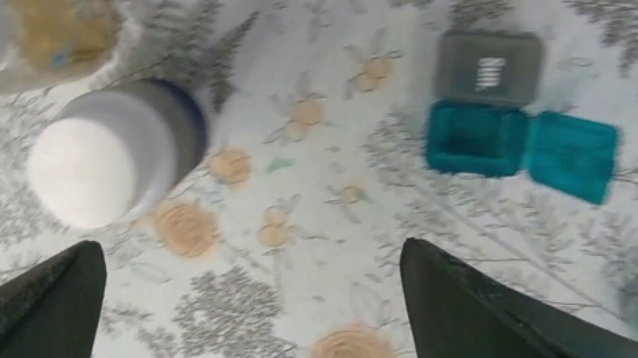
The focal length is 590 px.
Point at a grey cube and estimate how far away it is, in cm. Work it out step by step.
Pixel: (491, 61)
Edges: (439, 63), (539, 72)
Span in the image = sqrt((539 - 439)**2 + (72 - 63)**2) = 100 px
True span ~ 3.8 cm
Distance = focal length * true span / span in the image = 590 * 3.8 / 100 = 22.4 cm
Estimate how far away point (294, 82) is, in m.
0.265
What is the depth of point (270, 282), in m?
0.291
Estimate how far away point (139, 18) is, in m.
0.268
